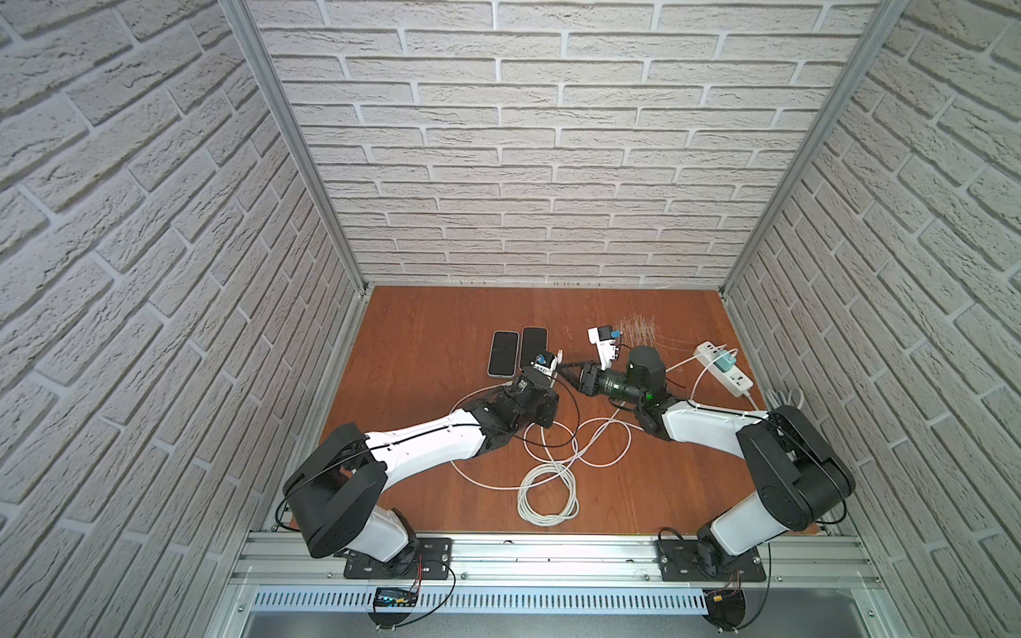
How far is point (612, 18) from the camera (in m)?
0.727
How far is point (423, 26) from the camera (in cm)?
73.6
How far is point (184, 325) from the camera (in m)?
0.613
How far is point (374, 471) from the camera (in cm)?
43.6
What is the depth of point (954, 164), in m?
0.601
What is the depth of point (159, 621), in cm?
59.1
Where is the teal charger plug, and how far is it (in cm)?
(725, 363), 97.5 cm
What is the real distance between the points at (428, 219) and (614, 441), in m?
0.769
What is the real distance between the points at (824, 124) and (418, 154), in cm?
92.3
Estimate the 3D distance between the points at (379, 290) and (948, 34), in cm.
133.8
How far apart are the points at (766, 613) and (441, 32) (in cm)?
125.1
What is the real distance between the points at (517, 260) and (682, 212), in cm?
49.1
